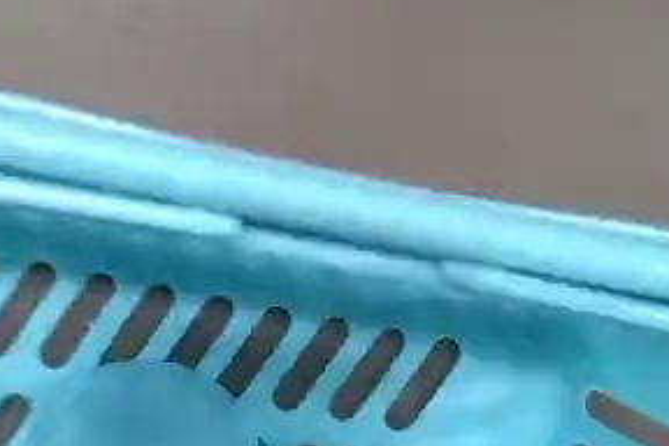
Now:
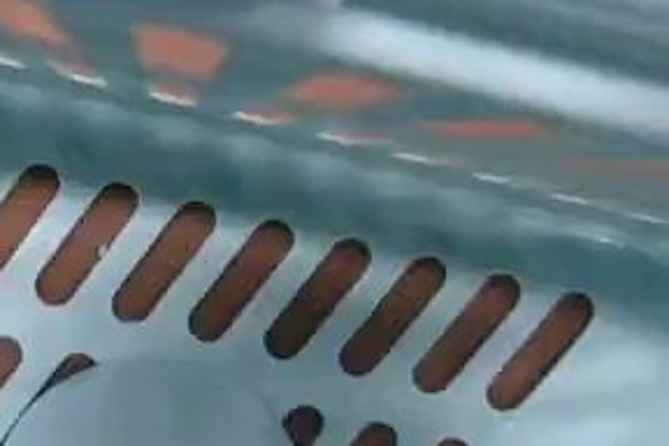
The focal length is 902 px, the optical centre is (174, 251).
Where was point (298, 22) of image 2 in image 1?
[225, 237]
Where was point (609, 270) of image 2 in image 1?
[470, 322]
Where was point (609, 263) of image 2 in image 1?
[470, 316]
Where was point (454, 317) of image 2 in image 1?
[356, 362]
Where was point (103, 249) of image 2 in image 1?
[91, 323]
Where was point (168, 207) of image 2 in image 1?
[139, 289]
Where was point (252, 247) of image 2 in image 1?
[204, 314]
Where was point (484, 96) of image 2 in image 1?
[322, 261]
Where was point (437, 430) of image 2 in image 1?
out of view
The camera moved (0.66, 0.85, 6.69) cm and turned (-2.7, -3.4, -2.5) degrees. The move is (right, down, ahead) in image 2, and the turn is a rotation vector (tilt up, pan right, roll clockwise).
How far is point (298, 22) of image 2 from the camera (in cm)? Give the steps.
Match in image 1: (225, 237)
Lens distortion: small
With the camera's turn undone = (225, 237) rotated by (2.7, 3.4, 2.5) degrees = (281, 198)
Disparity in y = 198 - 22 = 176 px
Pixels from centre = 198 - 251 = -53 px
Depth = (focal length × move down - pixels from centre × move ahead) / disparity = (902 × 0.85 - (-53) × 6.69) / 176 = (766.7 - (-354.57)) / 176 = 1121.27 / 176 = 6.4 cm
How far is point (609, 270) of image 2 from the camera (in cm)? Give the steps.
Match in image 1: (470, 322)
Lens distortion: small
With the camera's turn undone = (470, 322) rotated by (2.7, 3.4, 2.5) degrees = (527, 295)
Disparity in x = 527 - 609 = -82 px
Pixels from centre = 527 - 174 = 353 px
Depth = (focal length × move right - pixels from centre × move ahead) / disparity = (902 × 0.66 - 353 × 6.69) / (-82) = (595.32 - 2361.57) / (-82) = -1766.25 / (-82) = 21.5 cm
